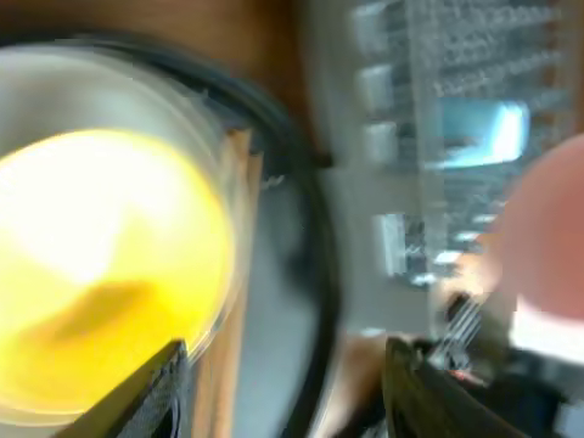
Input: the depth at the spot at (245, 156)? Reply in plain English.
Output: Looking through the camera, the spot at (245, 156) is about 28.0 cm away.
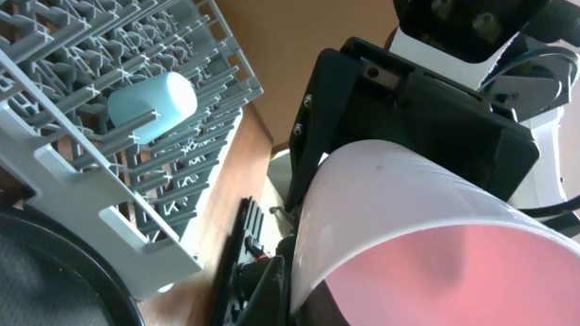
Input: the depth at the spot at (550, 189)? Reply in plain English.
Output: Looking through the camera, the spot at (550, 189) is about 31.8 cm away.
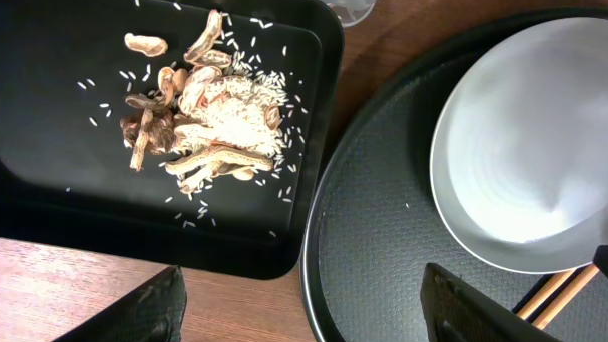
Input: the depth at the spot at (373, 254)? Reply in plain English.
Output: Looking through the camera, the spot at (373, 254) is about 26.9 cm away.
